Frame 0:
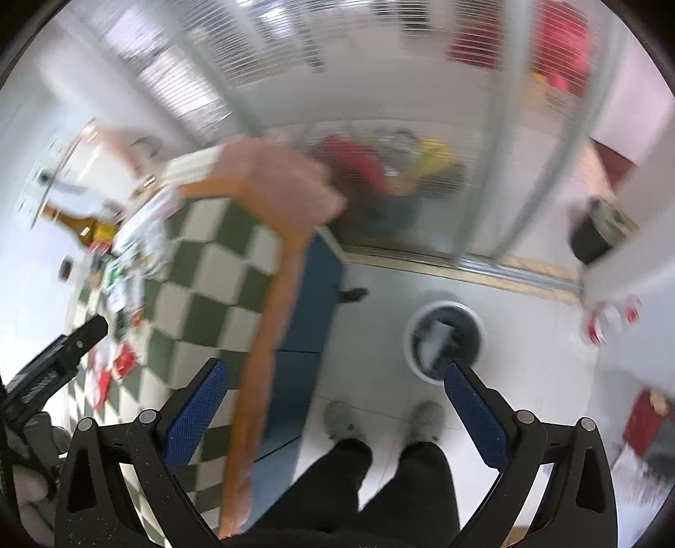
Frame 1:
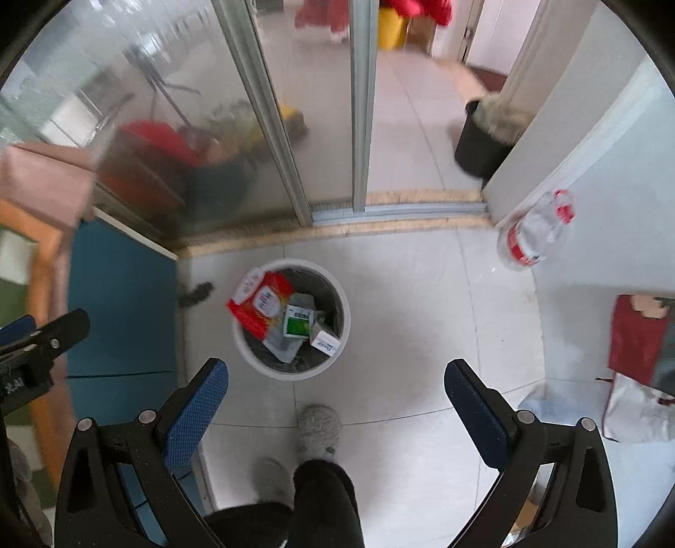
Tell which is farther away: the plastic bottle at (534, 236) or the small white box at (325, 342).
the plastic bottle
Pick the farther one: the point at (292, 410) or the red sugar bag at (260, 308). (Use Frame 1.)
the point at (292, 410)
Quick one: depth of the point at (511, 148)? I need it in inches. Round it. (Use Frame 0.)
14 inches
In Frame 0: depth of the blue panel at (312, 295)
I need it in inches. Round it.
29 inches
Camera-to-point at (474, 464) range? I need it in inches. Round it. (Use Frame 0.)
29 inches
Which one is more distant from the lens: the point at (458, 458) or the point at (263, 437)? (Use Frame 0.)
the point at (458, 458)
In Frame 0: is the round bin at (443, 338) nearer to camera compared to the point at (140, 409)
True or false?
false
